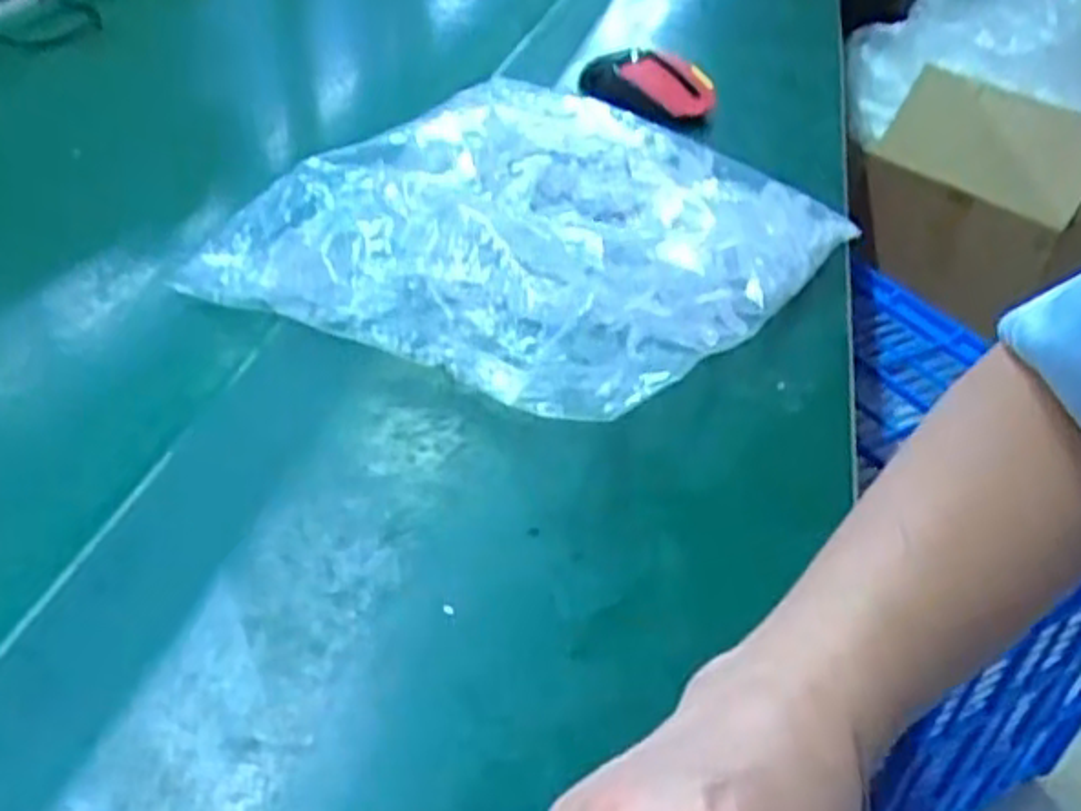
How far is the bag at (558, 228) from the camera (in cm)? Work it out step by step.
Edges: (176, 286), (856, 232)
Physical size: about 41.5 cm
Apparent size = sqrt((856 - 176)^2 + (286 - 232)^2) = 682 px
Focal length: about 1050 px
Depth = focal length * physical size / apparent size = 1050 * 41.5 / 682 = 63.9 cm
